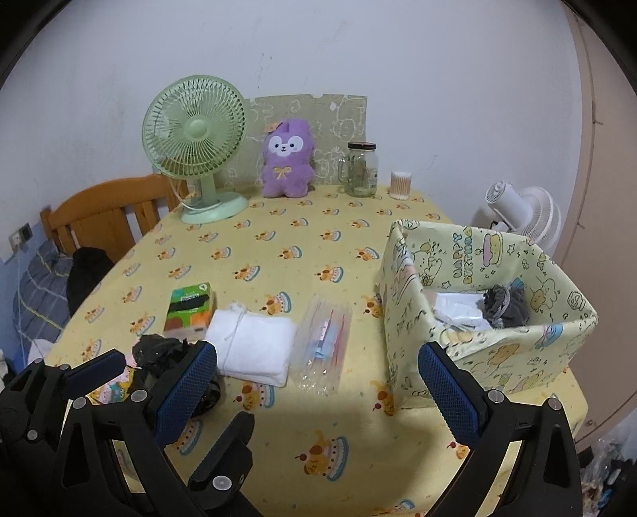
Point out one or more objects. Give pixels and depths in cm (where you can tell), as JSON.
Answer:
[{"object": "clear plastic packet", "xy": [322, 342]}, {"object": "patterned fabric box", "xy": [469, 354], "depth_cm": 11.0}, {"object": "glass jar", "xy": [360, 169]}, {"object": "swab cup", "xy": [400, 185], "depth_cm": 58.0}, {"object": "wooden chair", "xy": [103, 214]}, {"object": "folded white cloth", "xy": [253, 348], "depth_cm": 20.7}]

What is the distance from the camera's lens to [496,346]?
0.362ft

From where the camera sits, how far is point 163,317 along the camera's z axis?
262mm

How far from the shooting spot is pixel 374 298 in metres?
0.289

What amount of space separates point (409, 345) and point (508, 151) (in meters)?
0.912

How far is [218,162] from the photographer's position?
17.04 inches

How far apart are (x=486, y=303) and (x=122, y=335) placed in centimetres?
44.1

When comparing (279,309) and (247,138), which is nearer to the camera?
(279,309)

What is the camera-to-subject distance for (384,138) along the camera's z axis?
617mm

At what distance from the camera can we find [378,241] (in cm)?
40.4

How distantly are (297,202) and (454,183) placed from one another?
0.534 m

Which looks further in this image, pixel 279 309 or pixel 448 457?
pixel 279 309

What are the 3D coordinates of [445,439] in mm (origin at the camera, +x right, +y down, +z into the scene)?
(103, 132, 143)

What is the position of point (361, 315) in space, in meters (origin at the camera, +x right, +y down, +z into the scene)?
(0.049, 0.046, 0.268)

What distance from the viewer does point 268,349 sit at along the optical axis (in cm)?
20.6

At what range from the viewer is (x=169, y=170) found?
386 millimetres

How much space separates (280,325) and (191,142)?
37.5 centimetres

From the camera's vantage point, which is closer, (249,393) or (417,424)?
(417,424)
